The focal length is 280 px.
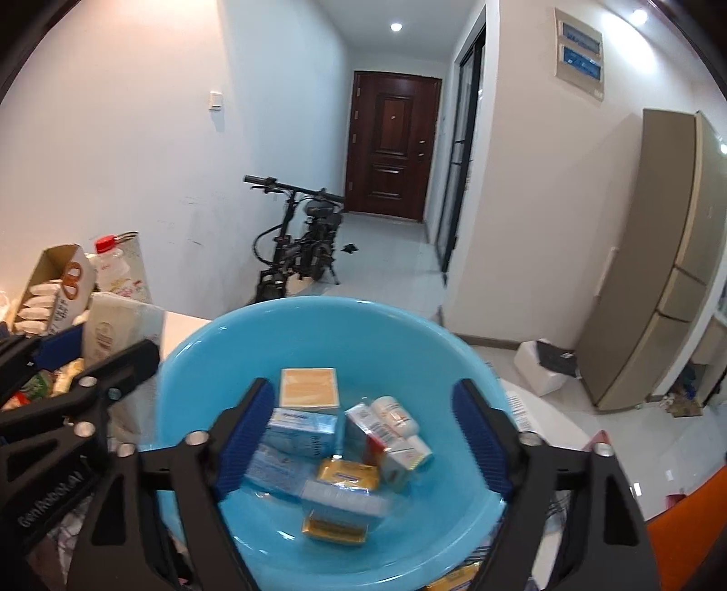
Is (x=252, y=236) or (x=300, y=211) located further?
(x=300, y=211)

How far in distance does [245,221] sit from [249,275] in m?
0.347

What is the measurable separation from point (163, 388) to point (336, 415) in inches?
6.46

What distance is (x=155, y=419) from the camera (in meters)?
0.107

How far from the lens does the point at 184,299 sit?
106.1cm

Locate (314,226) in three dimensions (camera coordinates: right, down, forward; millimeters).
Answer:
(-305, -501, 1672)

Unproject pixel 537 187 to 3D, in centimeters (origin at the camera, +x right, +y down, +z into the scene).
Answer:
(84.9, -57.9, 107.8)

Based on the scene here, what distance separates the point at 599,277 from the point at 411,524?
174.1 centimetres

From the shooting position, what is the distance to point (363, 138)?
3.289 metres

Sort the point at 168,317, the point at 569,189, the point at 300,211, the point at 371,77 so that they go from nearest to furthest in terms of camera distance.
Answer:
the point at 168,317
the point at 569,189
the point at 300,211
the point at 371,77

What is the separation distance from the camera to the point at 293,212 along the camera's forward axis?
1.203 m

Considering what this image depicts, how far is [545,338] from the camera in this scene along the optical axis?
4.889 feet

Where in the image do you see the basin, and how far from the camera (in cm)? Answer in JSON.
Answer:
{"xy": [191, 364], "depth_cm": 22.0}

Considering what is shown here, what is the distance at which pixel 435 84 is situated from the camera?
271.8 cm

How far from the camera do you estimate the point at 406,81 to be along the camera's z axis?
108.91 inches

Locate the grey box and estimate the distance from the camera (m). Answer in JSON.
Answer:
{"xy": [343, 500], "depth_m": 0.152}

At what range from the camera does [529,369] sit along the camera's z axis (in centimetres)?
133.2

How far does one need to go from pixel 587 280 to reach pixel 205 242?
6.797 ft

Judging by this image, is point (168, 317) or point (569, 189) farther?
point (569, 189)
